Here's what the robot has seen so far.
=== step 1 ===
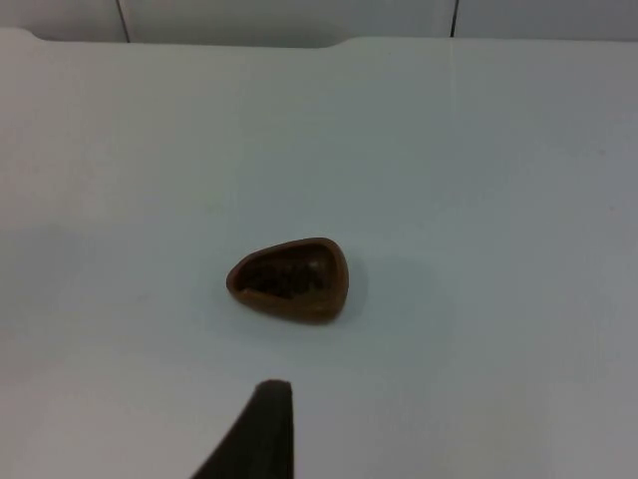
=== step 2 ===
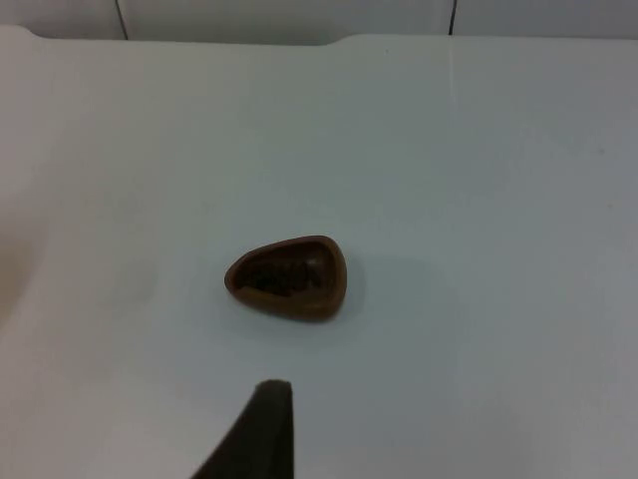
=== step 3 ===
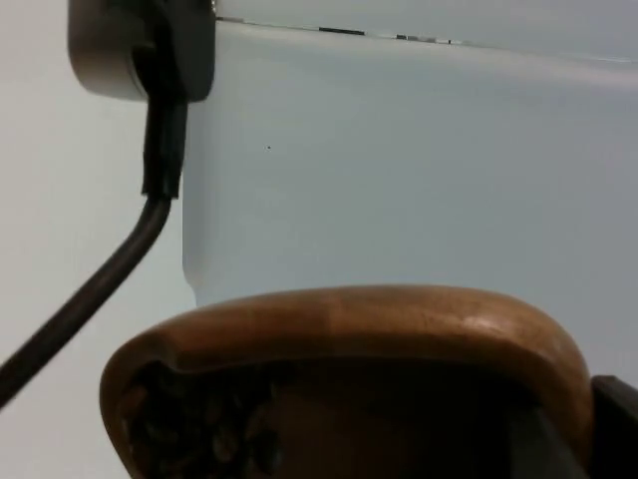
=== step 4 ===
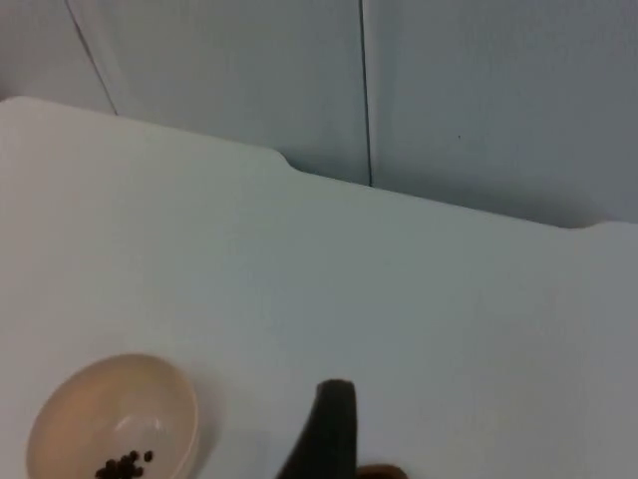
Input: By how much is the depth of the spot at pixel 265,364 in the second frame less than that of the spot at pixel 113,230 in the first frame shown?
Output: 9.3cm
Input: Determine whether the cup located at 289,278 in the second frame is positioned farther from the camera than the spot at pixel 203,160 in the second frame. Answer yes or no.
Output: no
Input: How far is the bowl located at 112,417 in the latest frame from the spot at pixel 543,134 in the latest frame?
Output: about 51.1cm
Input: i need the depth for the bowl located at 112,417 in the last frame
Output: about 57.6cm
